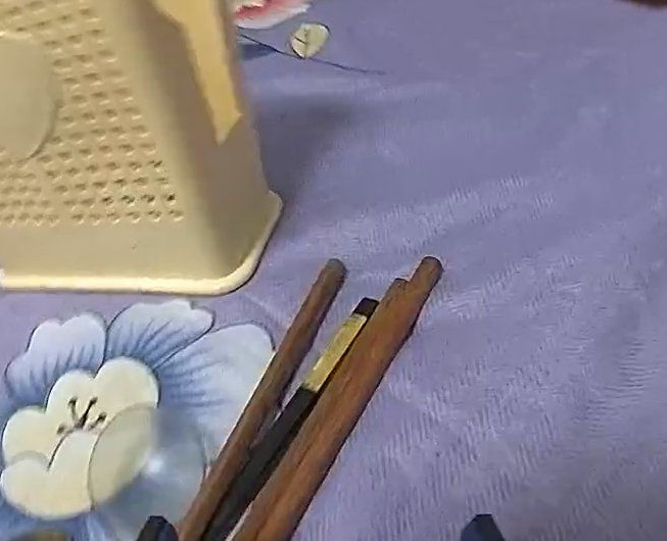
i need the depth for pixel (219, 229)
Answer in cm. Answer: About 22.7 centimeters from the camera.
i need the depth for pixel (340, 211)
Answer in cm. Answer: About 26.0 centimeters from the camera.
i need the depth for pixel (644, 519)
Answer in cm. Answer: About 13.8 centimeters from the camera.
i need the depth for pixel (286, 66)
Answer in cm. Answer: About 38.6 centimeters from the camera.
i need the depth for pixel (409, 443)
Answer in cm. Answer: About 17.1 centimeters from the camera.
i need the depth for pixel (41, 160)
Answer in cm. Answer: About 21.0 centimeters from the camera.
